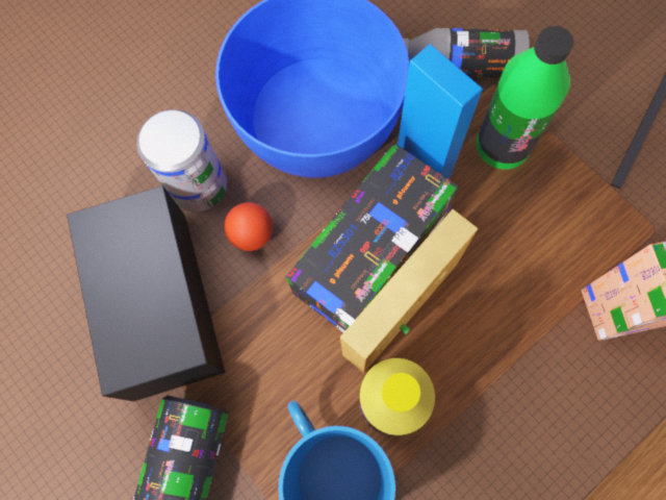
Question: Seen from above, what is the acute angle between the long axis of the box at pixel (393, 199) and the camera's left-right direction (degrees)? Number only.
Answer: 52

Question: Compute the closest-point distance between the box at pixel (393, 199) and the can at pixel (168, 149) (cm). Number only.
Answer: 13

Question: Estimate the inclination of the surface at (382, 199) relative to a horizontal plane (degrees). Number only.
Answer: 0

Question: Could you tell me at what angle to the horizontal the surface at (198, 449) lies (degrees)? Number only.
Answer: 38

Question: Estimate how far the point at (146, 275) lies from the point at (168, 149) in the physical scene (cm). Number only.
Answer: 12

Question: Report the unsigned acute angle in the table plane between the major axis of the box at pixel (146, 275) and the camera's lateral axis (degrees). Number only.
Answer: 73

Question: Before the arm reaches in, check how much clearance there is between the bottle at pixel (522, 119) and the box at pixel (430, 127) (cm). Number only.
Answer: 4

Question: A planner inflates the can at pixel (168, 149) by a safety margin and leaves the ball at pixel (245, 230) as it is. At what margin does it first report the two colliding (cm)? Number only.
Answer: 3

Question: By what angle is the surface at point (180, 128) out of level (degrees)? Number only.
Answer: 0

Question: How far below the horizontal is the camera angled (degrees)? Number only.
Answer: 73

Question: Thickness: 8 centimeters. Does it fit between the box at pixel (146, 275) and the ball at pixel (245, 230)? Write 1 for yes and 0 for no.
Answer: 0

